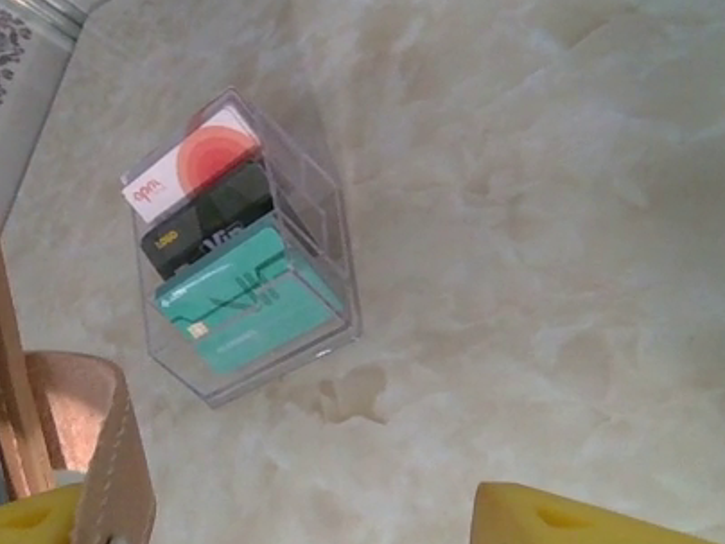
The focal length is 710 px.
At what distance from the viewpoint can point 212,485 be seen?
359mm

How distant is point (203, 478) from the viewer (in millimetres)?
365

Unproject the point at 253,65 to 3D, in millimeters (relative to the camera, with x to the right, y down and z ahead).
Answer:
(-78, -147, 496)

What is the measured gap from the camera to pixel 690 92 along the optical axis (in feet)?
0.914

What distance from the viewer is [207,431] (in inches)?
14.87

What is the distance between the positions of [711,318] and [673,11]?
133 millimetres

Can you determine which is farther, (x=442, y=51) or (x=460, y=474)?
(x=442, y=51)

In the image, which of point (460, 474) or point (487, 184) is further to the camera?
point (487, 184)

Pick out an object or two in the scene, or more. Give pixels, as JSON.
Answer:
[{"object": "clear box", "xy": [327, 198]}]

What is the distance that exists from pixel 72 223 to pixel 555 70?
43.6 cm

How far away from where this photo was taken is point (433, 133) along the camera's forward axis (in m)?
0.357

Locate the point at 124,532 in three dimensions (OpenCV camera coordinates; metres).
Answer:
(-0.030, 0.033, 0.088)

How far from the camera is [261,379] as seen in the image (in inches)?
14.28

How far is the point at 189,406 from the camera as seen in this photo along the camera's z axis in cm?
39.6

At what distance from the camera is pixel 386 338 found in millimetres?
326

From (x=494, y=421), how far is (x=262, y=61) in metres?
0.320

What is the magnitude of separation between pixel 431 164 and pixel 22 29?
66.7cm

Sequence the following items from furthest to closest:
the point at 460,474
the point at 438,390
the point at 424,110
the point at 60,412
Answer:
1. the point at 424,110
2. the point at 438,390
3. the point at 460,474
4. the point at 60,412
